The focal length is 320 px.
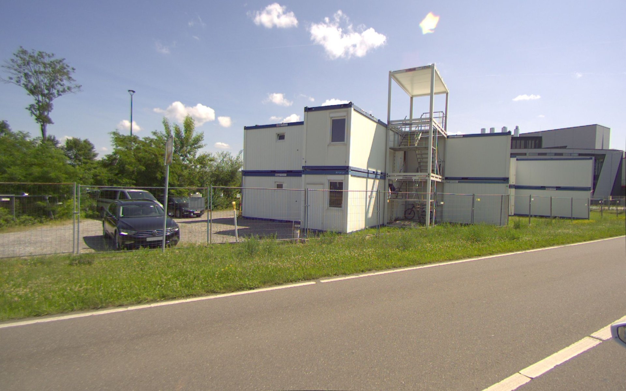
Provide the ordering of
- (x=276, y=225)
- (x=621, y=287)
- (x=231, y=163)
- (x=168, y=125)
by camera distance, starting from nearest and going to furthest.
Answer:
(x=621, y=287) → (x=276, y=225) → (x=168, y=125) → (x=231, y=163)

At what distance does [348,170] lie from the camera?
14131mm

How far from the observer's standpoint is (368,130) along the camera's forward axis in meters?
16.2

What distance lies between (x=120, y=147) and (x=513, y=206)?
120 ft

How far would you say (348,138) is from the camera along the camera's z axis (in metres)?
14.0

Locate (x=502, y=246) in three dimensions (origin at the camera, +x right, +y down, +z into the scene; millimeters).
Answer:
(5518, 1372, 9467)

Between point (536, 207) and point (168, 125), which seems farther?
point (536, 207)

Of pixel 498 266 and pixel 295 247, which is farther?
pixel 295 247

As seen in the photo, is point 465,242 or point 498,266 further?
point 465,242

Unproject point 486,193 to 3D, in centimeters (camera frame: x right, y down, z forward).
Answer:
(1063, -29, 1995)

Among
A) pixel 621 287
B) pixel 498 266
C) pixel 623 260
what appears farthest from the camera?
pixel 623 260

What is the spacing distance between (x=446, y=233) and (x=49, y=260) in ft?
38.9

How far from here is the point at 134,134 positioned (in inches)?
978

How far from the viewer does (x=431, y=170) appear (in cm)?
2000

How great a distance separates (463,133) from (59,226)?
74.2ft

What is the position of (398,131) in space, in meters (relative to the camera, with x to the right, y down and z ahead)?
(4.63, -3.53, 17.87)

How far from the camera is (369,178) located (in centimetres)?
1644

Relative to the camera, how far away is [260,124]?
1964 cm

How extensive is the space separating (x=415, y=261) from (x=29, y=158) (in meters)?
23.5

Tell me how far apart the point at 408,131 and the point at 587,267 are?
48.0 feet

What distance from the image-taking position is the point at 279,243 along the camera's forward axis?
9.61m

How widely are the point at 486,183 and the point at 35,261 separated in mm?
21264

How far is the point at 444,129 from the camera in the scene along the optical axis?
20985 mm
